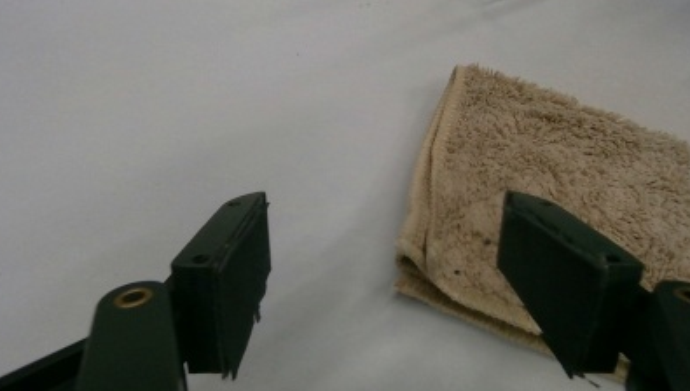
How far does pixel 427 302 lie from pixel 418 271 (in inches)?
0.63

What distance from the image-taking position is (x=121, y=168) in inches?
6.54

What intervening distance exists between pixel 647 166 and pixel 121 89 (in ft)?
0.872

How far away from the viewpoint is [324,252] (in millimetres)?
156

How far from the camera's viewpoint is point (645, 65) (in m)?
0.263

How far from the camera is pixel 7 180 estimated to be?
156 mm

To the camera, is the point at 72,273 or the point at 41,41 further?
the point at 41,41

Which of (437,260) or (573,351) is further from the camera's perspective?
(437,260)

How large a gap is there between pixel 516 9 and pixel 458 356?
262 millimetres

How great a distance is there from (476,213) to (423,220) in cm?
2.9

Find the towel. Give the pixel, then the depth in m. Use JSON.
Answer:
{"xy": [577, 170], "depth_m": 0.175}

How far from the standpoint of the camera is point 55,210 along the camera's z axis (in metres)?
0.152

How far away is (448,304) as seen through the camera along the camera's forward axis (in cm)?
14.0

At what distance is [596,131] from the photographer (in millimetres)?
188

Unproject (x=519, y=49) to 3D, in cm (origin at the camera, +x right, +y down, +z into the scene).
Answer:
(11.8, -9.8, 25.4)

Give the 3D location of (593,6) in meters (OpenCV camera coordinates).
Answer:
(0.199, -0.152, 0.302)

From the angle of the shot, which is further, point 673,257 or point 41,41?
point 41,41

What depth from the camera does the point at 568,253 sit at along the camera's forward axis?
0.075 m
